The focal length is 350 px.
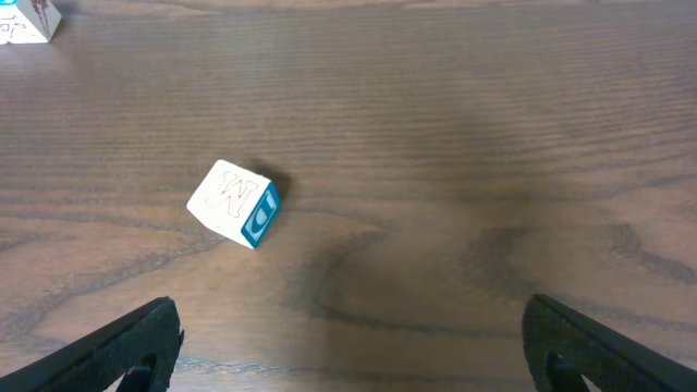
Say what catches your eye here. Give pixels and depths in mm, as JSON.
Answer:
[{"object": "blue-sided block", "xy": [234, 204], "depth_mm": 164}]

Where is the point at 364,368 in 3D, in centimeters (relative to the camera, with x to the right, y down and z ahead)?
(0.9, 7.8, 15.8)

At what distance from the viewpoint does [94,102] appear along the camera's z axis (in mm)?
229

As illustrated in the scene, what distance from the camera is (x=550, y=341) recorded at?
81 millimetres

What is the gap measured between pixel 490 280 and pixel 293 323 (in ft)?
0.322

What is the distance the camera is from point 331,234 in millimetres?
186

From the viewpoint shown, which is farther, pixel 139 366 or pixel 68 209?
pixel 68 209

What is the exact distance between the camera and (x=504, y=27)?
251 mm

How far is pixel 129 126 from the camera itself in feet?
0.720

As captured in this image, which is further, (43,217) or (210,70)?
(210,70)

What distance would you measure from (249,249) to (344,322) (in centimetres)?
6.1

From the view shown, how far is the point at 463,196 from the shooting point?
0.636ft

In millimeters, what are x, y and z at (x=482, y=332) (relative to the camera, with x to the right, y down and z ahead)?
(64, 64, 164)

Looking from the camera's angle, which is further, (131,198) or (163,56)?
(163,56)

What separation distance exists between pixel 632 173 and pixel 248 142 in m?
0.222

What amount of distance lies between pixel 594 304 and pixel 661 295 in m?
0.033

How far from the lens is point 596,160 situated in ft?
0.663

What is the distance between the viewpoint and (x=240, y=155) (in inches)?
8.23
